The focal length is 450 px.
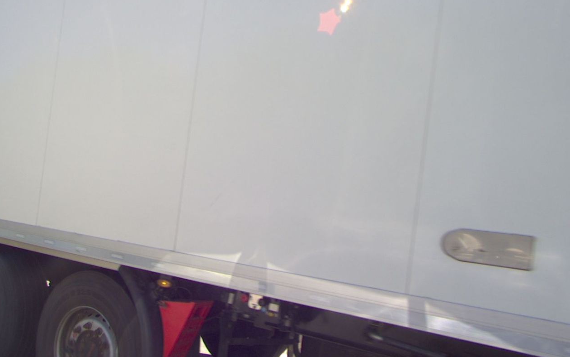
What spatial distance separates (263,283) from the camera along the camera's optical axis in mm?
2066

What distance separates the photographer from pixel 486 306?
5.86 ft

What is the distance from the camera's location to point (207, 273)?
2315 millimetres

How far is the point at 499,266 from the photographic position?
1.80 metres

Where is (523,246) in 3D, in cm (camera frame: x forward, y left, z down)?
(178, -89, 25)

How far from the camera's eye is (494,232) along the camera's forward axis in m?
1.83

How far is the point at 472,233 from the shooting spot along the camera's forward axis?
1.86m

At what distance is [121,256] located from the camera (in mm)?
2546

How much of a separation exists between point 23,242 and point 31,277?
1.27ft

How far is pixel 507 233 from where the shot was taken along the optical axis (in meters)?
1.81

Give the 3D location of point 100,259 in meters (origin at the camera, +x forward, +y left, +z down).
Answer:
(2.59, 1.13, 0.47)

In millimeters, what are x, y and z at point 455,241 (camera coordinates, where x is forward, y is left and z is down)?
(1869, -675, 249)

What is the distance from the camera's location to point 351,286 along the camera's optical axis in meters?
1.99
